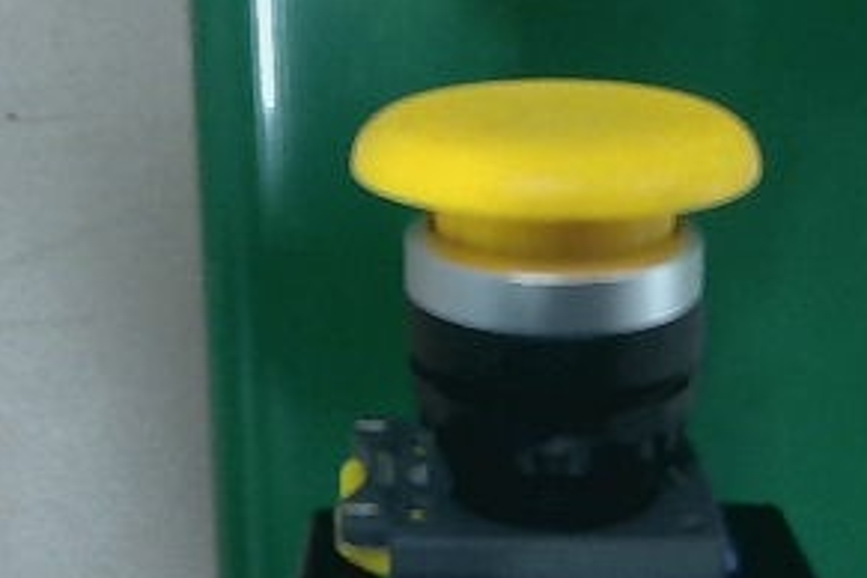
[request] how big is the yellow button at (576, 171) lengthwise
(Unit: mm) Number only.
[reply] 42
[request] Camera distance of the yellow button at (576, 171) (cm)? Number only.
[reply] 13.3
